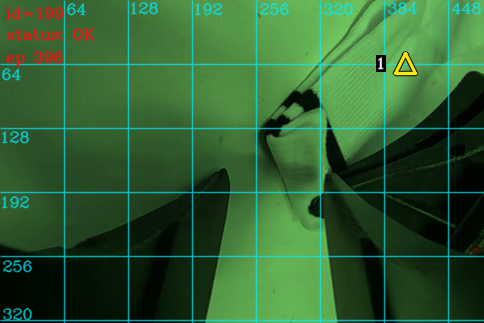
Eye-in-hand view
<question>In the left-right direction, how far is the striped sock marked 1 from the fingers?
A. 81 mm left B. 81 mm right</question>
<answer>B</answer>
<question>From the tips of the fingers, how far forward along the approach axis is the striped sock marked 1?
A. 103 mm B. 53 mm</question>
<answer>A</answer>
